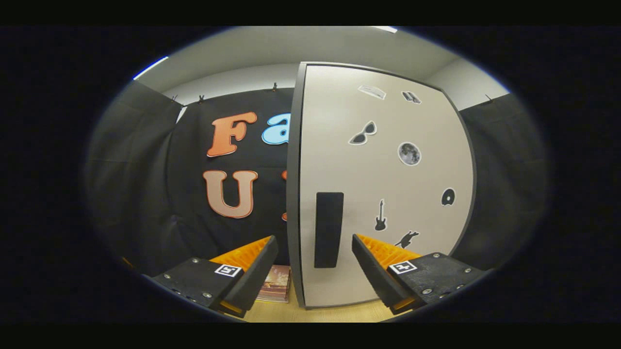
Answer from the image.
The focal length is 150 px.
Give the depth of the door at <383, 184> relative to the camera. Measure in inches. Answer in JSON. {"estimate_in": 8.2}
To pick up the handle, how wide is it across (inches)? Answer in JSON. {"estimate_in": 1.4}
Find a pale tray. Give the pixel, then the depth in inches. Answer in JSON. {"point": null, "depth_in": null}
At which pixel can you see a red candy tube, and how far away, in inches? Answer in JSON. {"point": null, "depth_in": null}
